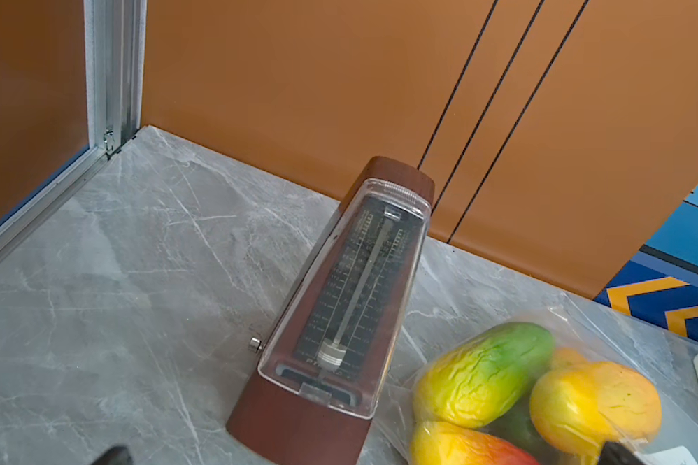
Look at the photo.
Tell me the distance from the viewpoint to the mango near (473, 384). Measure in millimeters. Maybe 337 mm.
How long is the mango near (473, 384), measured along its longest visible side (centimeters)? Best guess, 12.2 cm.
